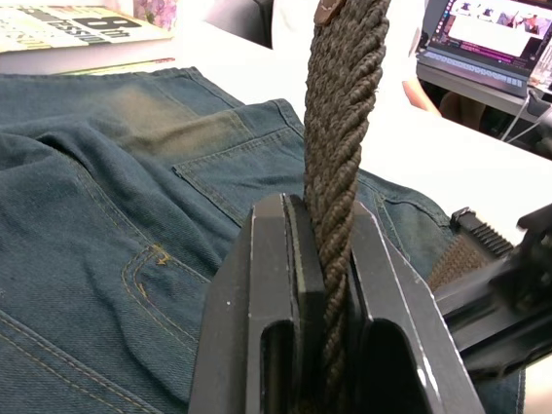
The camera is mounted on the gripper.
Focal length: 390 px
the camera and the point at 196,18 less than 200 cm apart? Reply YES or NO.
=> YES
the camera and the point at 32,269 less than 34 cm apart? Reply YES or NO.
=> YES
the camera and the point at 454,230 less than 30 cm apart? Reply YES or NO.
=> YES
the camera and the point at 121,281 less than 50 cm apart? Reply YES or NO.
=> YES
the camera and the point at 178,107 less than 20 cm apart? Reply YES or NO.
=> NO
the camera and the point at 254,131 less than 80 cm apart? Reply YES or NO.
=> YES
